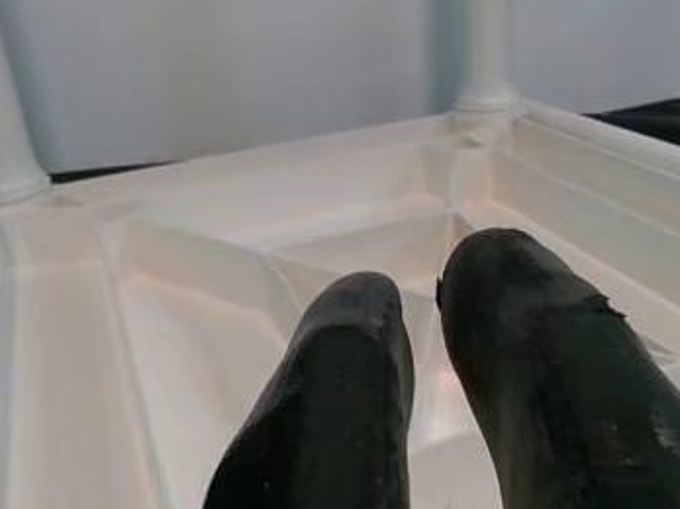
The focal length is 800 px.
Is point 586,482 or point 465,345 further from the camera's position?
point 465,345

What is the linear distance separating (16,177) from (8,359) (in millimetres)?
155

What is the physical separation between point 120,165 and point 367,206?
0.286 meters

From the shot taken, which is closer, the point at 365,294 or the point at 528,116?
the point at 365,294

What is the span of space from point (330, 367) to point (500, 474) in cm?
1.9

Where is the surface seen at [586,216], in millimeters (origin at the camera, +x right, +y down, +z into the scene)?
(131, -20, 418)

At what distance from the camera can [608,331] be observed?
7.1 centimetres

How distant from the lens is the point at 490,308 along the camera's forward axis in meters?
0.083

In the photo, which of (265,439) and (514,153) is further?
(514,153)

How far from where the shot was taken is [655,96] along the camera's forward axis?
0.784 m

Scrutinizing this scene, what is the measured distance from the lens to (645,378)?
6.5 cm

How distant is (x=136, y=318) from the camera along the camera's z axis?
1.210ft

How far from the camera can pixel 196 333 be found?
13.69 inches

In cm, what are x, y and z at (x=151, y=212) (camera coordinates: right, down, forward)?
(-11.1, -2.5, 47.8)

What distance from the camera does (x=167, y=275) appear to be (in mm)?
409

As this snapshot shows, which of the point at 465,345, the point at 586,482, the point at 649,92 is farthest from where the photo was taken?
the point at 649,92

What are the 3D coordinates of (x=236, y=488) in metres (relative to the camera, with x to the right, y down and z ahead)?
(-0.008, 0.018, 0.063)

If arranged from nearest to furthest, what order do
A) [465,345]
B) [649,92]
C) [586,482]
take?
1. [586,482]
2. [465,345]
3. [649,92]

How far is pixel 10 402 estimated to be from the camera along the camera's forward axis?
1.056ft

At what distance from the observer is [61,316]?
38.8 cm

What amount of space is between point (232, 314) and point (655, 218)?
20.9 centimetres

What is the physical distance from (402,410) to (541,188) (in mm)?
402

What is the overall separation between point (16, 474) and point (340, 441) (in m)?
0.253
